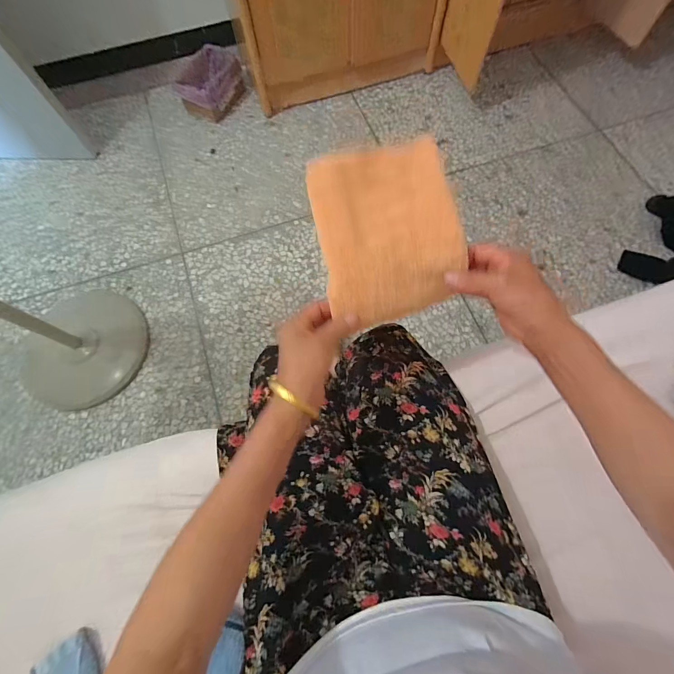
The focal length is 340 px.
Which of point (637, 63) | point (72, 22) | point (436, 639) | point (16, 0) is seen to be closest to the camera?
point (436, 639)

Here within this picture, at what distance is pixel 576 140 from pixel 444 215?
1.550 meters

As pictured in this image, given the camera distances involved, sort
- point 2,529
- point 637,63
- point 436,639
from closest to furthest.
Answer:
1. point 436,639
2. point 2,529
3. point 637,63

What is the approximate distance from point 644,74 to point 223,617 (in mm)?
2455

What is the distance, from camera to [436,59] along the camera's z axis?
1538 mm

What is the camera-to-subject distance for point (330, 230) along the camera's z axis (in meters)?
0.341

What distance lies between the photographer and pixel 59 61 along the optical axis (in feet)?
4.061

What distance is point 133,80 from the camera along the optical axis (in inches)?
58.77

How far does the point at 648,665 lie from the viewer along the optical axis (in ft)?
1.356

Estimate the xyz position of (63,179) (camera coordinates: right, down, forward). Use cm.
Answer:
(-107.4, -62.0, 134.9)

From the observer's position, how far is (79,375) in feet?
3.485

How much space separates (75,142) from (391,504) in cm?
177.5

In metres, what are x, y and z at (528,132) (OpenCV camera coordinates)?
(0.804, -0.858, 1.440)

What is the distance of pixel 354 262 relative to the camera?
1.136 ft

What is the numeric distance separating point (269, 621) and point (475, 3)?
1780 millimetres

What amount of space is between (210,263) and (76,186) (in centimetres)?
67.4

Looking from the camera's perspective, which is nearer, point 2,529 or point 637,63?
point 2,529

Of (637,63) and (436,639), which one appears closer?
(436,639)

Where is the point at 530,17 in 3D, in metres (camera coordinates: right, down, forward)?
(0.874, -1.446, 1.554)

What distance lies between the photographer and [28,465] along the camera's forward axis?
0.996m

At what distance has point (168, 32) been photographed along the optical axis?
59.32 inches

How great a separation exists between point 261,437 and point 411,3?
67.59 inches

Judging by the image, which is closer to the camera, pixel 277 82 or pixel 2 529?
pixel 2 529
